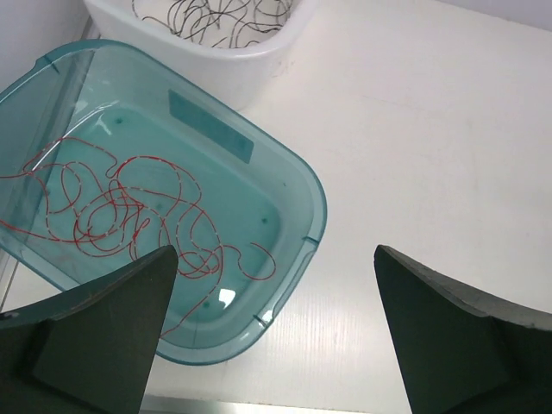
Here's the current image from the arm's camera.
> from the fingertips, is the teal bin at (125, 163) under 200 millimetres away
no
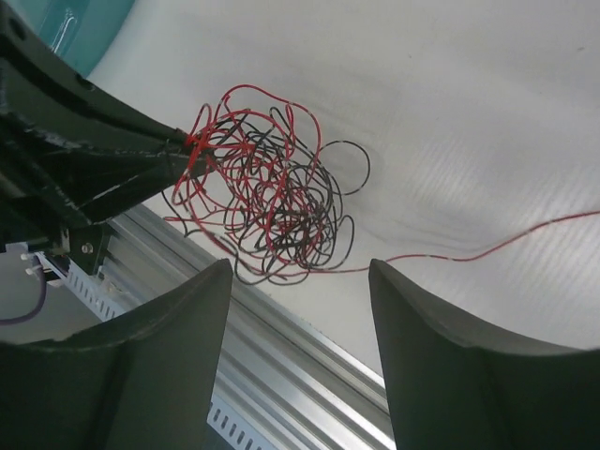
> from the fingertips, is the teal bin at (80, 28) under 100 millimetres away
no
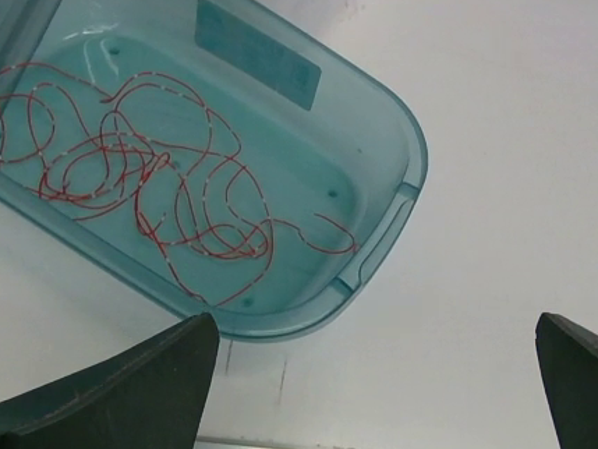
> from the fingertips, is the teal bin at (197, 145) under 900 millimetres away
yes
